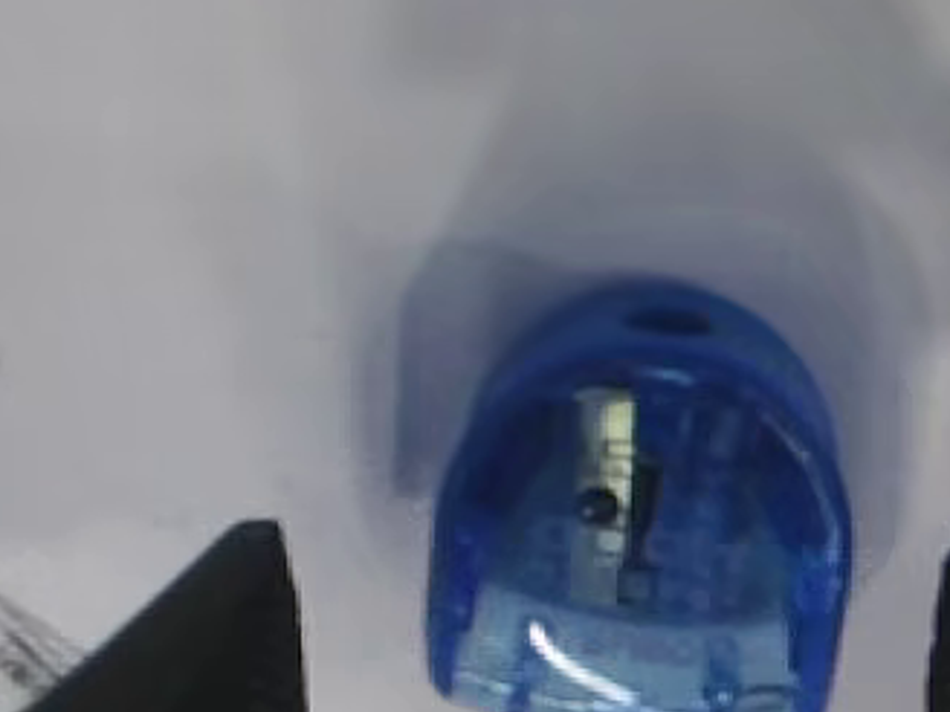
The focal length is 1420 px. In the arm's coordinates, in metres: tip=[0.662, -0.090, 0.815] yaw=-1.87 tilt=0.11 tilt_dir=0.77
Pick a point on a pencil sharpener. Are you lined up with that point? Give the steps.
Pencil sharpener: pixel (641, 513)
Going straight down, the gripper lands at: (609, 547)
Error right in the image ~ 0.003 m
Error up in the image ~ 0.003 m
Image right, in the arm's axes = (cos(yaw), sin(yaw)) = (cos(-1.87), sin(-1.87)) = (-0.295, -0.956)
Image up, in the arm's axes = (-sin(yaw), cos(yaw)) = (0.956, -0.295)
Move = error right * image right + error up * image up = 0.003 * (-0.295, -0.956) + 0.003 * (0.956, -0.295) = (0.002, -0.004) m
Target = tip + move = (0.662, -0.090) + (0.002, -0.004) = (0.664, -0.094) m
Length of the move = sqrt(0.002**2 + (-0.004)**2) = 0.004 m
Lined up (within 0.02 m)? 0.004 < 0.02, so yes
